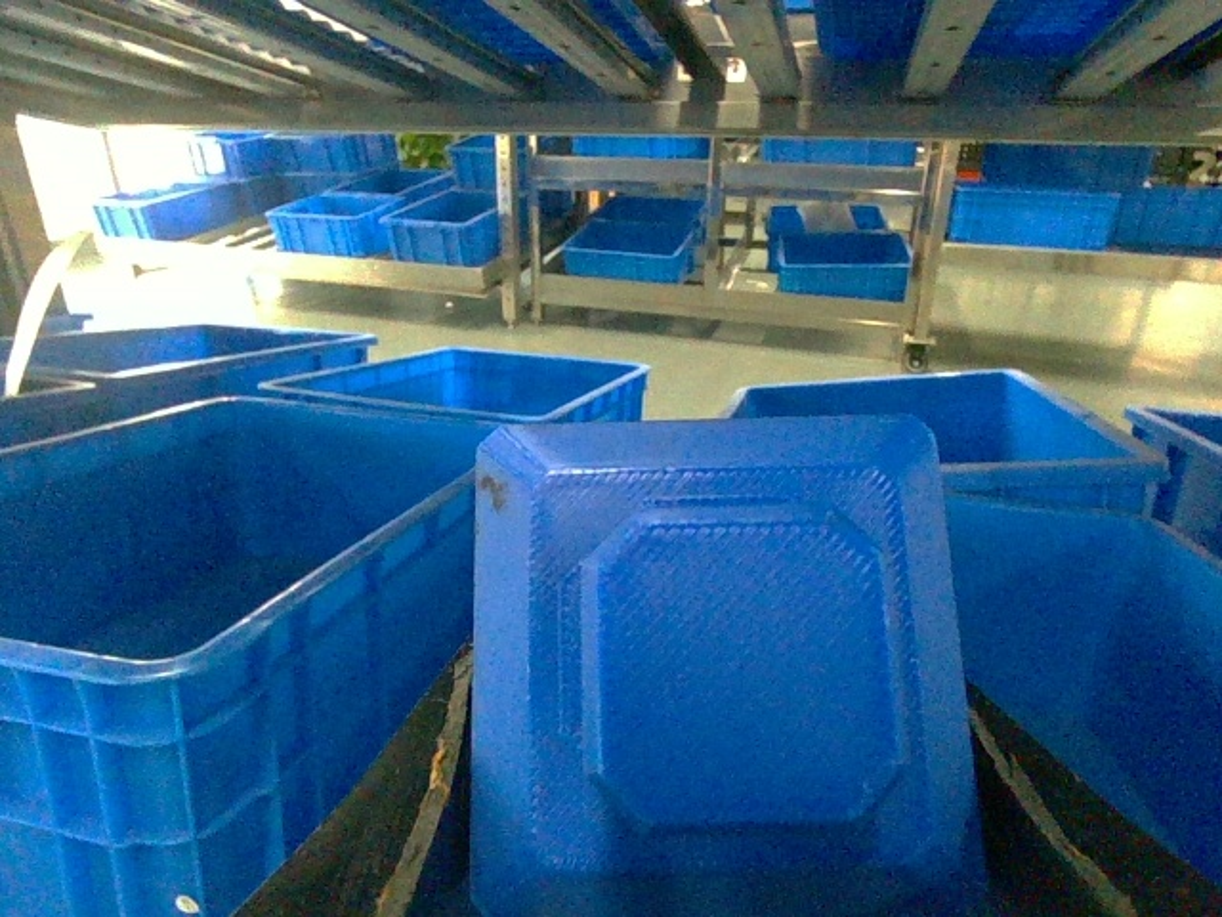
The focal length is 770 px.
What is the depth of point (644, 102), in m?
0.92
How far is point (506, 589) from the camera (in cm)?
6.9
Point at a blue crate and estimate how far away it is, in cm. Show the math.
Pixel: (694, 619)
Edges: (476, 667), (959, 667)
Size in the image = 959 - 476 = 483 px
Actual size: about 4.3 cm
Depth = focal length * actual size / size in the image = 770 * 4.3 / 483 = 6.9 cm
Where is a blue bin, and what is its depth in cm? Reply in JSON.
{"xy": [461, 383], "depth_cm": 116.3}
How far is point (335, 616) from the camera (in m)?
0.38
